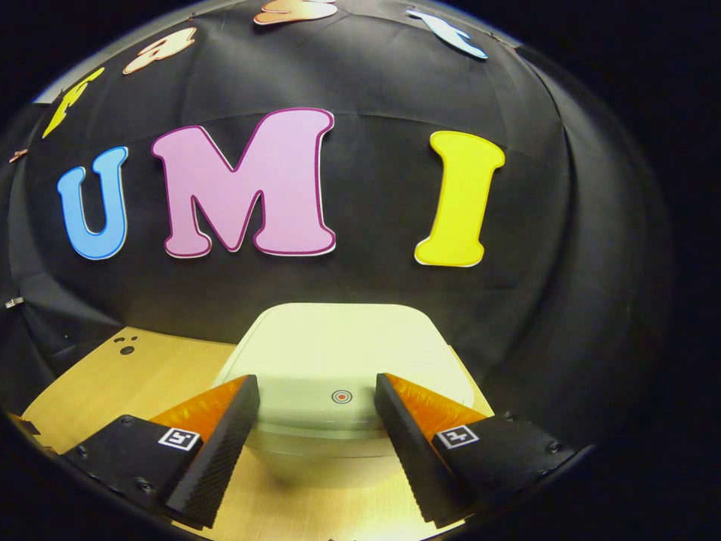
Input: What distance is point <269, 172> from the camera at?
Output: 34.6 cm
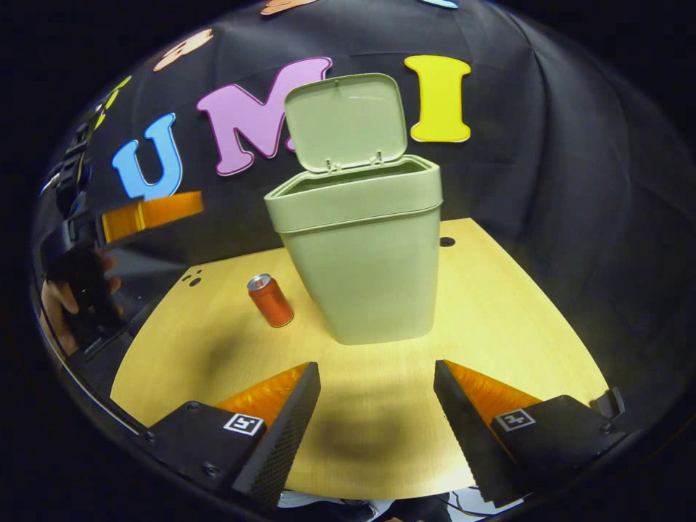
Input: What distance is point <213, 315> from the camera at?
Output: 54.2 cm
